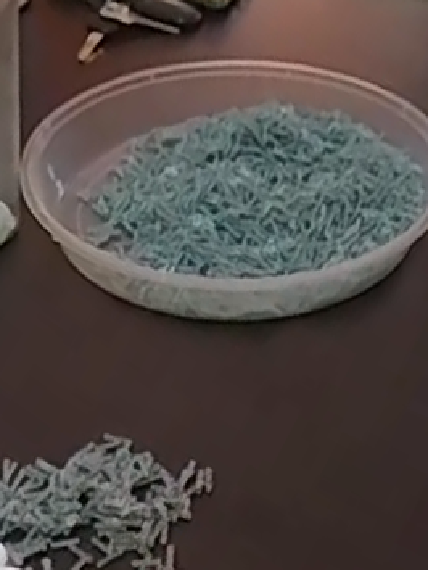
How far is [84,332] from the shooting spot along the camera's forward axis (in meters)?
0.48

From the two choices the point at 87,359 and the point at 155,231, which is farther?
the point at 155,231

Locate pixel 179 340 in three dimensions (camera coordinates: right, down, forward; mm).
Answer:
(-17, 28, 465)

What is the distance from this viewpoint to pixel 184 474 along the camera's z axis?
39.1 centimetres

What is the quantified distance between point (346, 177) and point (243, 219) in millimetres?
65

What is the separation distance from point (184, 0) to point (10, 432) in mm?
455

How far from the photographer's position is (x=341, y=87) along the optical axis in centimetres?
60.9

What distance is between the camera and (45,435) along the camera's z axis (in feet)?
1.44

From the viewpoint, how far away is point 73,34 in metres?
0.76

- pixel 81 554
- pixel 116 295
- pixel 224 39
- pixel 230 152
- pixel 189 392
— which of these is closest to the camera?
pixel 81 554

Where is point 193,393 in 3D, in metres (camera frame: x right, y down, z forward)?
(-0.010, 0.051, 0.437)

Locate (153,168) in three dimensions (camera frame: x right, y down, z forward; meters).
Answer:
(-0.037, -0.070, 0.587)

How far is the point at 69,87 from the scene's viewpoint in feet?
2.32

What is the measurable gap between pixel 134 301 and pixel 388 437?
151 millimetres

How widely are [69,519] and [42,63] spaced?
17.92 inches

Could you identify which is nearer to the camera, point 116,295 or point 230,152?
point 116,295

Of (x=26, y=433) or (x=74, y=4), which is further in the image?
(x=74, y=4)

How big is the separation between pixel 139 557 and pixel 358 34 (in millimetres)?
516

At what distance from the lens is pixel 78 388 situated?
45.6cm

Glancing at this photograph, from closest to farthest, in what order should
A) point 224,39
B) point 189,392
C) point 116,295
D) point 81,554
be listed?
point 81,554, point 189,392, point 116,295, point 224,39

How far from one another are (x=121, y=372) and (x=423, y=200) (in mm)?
198

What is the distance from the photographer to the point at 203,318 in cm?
47.4

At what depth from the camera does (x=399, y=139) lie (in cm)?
58.0
